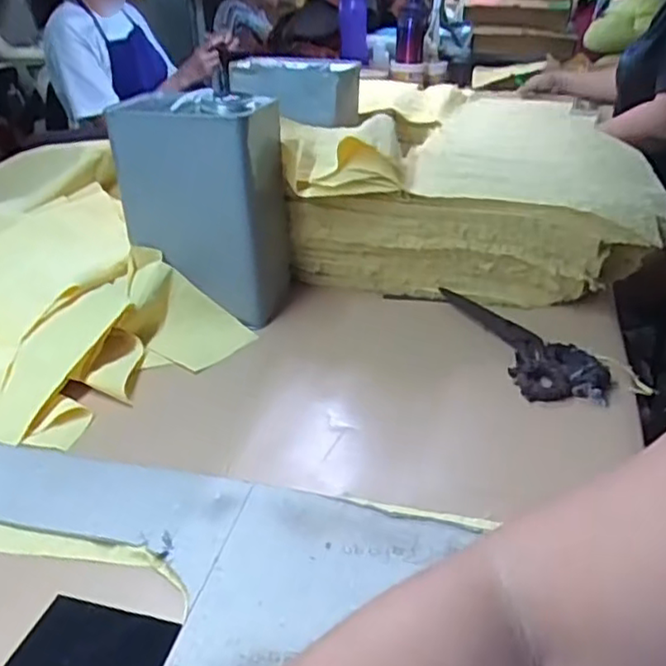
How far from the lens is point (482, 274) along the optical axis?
0.729 metres

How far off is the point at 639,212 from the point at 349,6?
4.131 feet

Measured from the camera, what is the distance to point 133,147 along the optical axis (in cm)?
64.4

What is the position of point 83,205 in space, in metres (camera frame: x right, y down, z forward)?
(-0.325, -0.166, 0.860)

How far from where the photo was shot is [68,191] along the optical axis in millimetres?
906

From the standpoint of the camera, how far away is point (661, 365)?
147.4cm

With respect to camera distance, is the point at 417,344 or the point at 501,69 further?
the point at 501,69

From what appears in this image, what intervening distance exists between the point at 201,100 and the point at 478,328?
0.367 m

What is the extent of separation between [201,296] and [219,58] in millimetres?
1157

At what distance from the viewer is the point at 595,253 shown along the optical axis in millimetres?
667

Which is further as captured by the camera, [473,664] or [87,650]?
[87,650]

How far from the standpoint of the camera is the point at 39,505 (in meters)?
0.489

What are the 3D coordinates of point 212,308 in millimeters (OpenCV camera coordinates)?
(-129, -26, 708)

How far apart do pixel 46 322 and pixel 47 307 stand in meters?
0.020

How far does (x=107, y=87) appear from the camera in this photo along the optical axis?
5.040 ft

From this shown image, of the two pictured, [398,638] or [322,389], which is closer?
[398,638]

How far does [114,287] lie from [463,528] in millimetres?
431

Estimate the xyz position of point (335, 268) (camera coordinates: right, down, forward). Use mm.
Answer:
(2, -75, 773)

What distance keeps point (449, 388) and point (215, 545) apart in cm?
27.4

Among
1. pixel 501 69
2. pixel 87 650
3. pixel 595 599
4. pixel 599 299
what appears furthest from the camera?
pixel 501 69

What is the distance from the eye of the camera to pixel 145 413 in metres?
0.596

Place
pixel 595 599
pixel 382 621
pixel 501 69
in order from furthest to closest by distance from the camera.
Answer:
pixel 501 69, pixel 382 621, pixel 595 599

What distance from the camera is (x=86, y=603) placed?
42.2 centimetres
